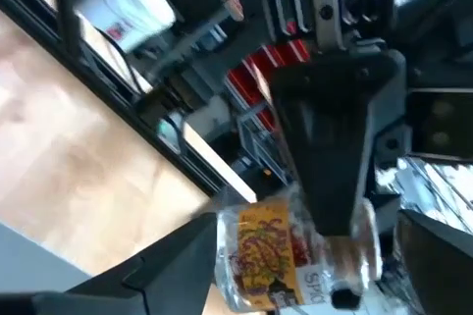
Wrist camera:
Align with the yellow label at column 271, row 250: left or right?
Left
